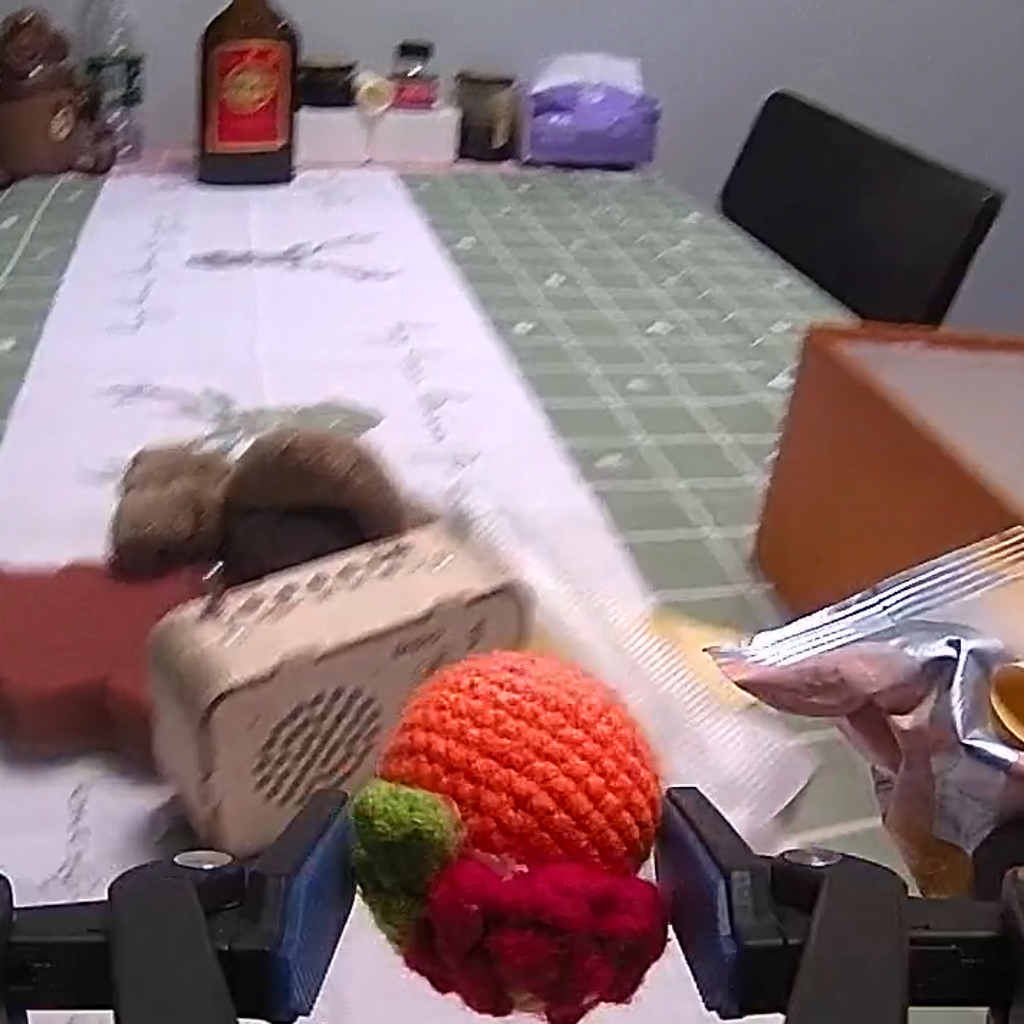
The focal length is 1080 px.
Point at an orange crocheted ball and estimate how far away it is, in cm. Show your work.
Pixel: (516, 738)
Edges: (396, 728), (659, 789)
Size in the image = √((659 - 396)² + (789 - 728)²) = 270 px
True size ≈ 3.7 cm
Depth = focal length × true size / size in the image = 1080 × 3.7 / 270 = 14.8 cm
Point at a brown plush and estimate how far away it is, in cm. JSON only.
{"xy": [300, 499], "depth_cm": 36.1}
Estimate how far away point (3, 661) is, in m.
0.333
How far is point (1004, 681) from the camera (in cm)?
16.8
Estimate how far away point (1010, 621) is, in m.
0.181
